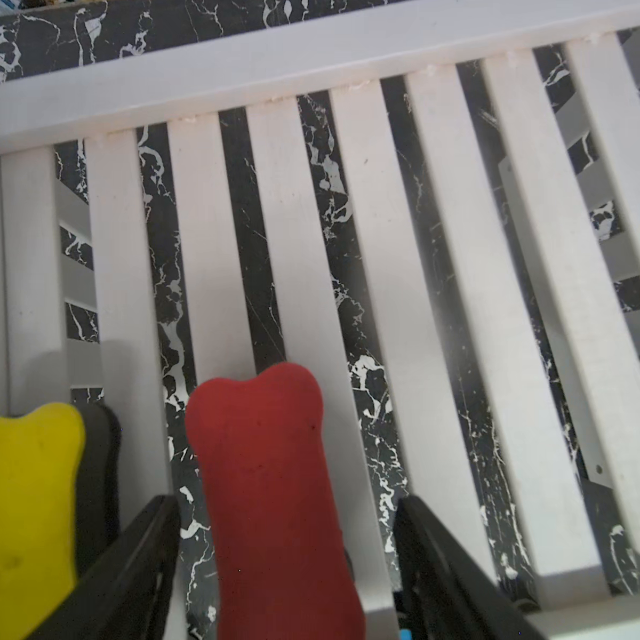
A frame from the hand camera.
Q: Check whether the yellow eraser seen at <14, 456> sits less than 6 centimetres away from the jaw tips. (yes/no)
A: no
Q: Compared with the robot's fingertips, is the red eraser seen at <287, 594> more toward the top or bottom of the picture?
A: bottom
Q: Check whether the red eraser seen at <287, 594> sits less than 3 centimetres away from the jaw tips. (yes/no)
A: yes
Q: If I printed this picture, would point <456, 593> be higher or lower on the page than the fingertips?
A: lower
